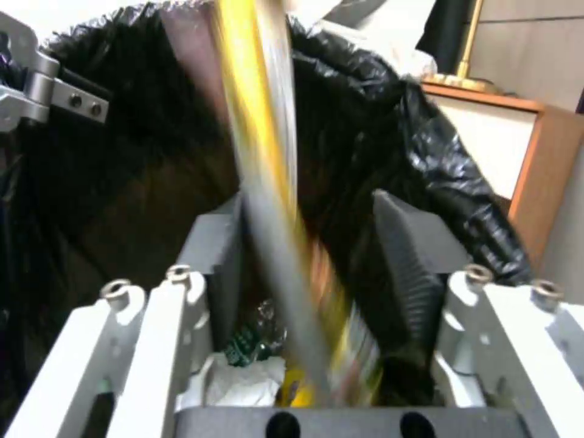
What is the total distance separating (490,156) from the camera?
0.669 meters

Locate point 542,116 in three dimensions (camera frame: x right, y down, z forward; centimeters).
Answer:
(48.3, -15.3, 57.4)

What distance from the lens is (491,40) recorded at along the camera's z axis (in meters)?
0.903

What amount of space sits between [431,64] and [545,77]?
0.289m

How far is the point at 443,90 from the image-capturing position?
74.4 centimetres

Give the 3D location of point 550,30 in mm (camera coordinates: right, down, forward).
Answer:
(679, -379, 785)

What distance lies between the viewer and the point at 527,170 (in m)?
0.605

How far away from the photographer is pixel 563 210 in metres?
0.792

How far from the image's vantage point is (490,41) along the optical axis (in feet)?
2.978

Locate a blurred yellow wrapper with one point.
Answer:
[256,121]

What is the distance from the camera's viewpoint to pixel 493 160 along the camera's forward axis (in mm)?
664

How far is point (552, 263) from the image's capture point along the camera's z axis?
2.695 ft
